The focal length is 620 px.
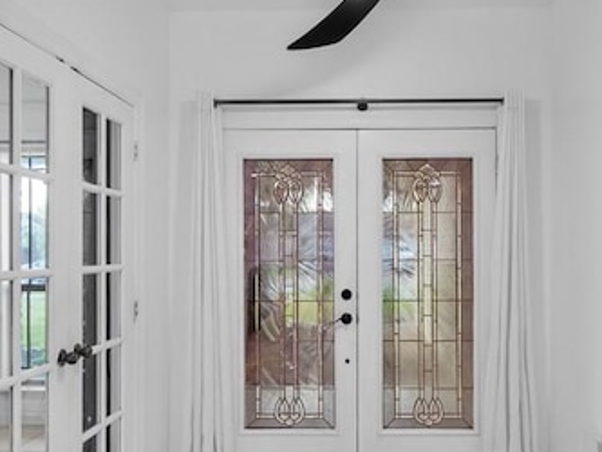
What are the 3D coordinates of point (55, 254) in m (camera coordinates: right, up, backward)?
(-0.88, -0.11, -2.34)

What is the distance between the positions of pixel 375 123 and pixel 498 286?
1.15 m

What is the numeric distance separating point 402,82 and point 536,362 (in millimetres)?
1758

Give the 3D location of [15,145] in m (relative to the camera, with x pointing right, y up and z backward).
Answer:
(-0.92, 0.26, -2.14)

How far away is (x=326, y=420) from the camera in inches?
140

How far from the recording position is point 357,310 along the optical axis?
11.6 ft

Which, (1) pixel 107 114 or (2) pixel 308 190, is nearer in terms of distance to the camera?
(1) pixel 107 114

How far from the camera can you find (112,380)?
2917 millimetres

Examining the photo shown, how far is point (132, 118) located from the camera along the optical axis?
3.15m

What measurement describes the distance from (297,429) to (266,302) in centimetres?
76

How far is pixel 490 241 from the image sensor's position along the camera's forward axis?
136 inches

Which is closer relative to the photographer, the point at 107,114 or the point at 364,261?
the point at 107,114

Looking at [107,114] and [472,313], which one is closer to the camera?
[107,114]

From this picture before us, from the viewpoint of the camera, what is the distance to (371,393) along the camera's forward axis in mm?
3517

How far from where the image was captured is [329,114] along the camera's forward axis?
141 inches

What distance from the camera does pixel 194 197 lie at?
11.6ft

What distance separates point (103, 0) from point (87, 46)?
11.3 inches

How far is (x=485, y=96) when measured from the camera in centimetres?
345

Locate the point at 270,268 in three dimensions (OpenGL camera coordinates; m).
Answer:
(-0.17, -0.25, -3.62)

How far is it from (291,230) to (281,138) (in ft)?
1.75

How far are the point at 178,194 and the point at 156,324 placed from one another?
30.0 inches
